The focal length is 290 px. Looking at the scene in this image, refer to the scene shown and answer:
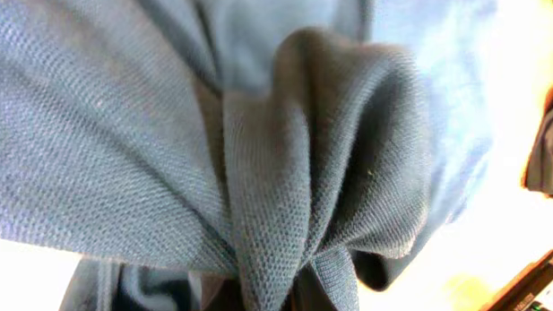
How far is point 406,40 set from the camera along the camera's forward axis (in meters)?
0.23

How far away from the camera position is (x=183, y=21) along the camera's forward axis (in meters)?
0.15

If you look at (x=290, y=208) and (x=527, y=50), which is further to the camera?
(x=527, y=50)

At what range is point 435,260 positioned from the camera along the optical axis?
33.2 centimetres

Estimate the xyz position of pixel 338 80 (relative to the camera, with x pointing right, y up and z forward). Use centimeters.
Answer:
(2.0, 2.5, 9.6)

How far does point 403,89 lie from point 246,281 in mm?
75

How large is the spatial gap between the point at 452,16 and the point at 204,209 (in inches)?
10.56

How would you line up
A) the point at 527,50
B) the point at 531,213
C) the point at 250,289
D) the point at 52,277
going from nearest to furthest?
the point at 250,289
the point at 52,277
the point at 527,50
the point at 531,213

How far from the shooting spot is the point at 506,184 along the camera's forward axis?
0.37 metres

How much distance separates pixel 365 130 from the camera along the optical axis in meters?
0.10

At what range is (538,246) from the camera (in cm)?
45.7

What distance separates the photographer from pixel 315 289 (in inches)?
2.53

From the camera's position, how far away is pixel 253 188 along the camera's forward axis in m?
0.08

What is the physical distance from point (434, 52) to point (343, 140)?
207mm

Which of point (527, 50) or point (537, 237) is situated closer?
point (527, 50)

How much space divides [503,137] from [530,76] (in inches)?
3.01

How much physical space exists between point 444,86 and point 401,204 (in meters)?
0.21

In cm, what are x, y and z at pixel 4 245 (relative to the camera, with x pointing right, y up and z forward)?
(-13.7, -4.5, 14.3)

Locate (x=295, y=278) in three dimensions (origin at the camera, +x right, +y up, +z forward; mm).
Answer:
(5, -29, 70)

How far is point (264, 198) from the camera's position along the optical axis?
2.97 inches

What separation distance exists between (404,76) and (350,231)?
5.3 cm

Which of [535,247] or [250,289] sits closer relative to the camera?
[250,289]

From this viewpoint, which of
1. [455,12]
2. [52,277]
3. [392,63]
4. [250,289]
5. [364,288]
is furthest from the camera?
[364,288]
